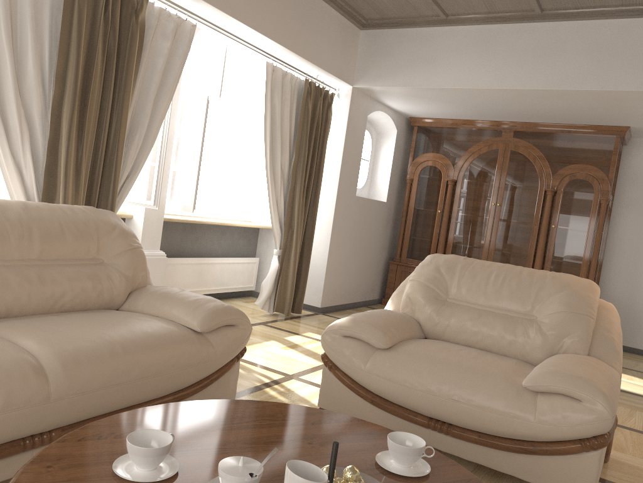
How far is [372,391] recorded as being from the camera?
2586 mm

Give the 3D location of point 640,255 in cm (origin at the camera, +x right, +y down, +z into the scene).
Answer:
(343, 15, 599)

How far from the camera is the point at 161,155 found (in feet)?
13.3

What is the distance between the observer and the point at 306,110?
508 centimetres

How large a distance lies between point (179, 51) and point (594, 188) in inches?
169

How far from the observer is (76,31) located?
120 inches

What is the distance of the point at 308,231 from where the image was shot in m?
5.43

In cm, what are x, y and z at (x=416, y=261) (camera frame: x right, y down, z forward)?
(114, 24, 667)

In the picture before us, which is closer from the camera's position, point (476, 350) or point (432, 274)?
point (476, 350)

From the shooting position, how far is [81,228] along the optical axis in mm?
2547

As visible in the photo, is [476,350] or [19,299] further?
[476,350]

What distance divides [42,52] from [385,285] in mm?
4875

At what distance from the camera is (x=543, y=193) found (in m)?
5.96

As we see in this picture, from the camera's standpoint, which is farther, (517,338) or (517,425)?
(517,338)

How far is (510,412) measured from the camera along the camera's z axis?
2250mm

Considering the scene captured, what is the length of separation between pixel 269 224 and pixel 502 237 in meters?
2.58

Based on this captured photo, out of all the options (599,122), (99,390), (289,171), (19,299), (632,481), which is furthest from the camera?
(599,122)

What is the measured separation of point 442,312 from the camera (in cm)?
296

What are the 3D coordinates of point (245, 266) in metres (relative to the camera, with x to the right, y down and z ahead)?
(-0.79, 0.26, 5.80)

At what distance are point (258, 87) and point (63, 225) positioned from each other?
3769 mm

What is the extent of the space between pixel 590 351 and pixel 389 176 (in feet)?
13.7

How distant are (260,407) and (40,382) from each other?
69cm

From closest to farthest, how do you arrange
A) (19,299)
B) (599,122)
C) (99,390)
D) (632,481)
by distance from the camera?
(99,390) < (19,299) < (632,481) < (599,122)
